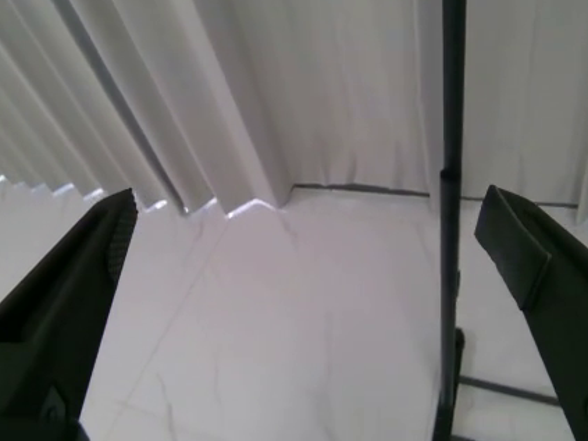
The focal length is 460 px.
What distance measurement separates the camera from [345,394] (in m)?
1.137

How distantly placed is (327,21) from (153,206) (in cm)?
100.6

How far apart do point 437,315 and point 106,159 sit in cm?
132.7

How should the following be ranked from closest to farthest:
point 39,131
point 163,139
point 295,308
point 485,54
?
1. point 485,54
2. point 295,308
3. point 163,139
4. point 39,131

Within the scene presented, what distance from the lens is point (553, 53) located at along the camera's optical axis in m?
1.051

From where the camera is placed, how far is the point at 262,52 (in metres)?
1.275

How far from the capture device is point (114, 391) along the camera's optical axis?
4.226ft

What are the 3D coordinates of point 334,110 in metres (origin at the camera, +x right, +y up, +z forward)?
(0.120, 0.334, 1.374)

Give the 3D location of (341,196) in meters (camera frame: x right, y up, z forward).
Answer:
(0.160, 0.081, 1.567)

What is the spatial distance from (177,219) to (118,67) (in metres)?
0.590

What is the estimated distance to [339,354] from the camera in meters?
1.207

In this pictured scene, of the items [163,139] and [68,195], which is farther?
[68,195]

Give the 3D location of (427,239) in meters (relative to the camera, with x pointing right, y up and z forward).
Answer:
(0.398, -0.059, 1.373)

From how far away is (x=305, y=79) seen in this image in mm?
1314

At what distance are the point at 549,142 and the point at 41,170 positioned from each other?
196.2cm

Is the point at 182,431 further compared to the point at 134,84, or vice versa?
the point at 134,84

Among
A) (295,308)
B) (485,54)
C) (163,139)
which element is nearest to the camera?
(485,54)

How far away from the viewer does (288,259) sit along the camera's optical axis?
1450 mm

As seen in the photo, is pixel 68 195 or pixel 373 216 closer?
pixel 373 216

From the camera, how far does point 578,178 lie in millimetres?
1262

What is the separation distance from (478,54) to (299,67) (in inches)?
18.49

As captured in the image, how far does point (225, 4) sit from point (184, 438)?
1144 millimetres

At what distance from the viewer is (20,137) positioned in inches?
71.97
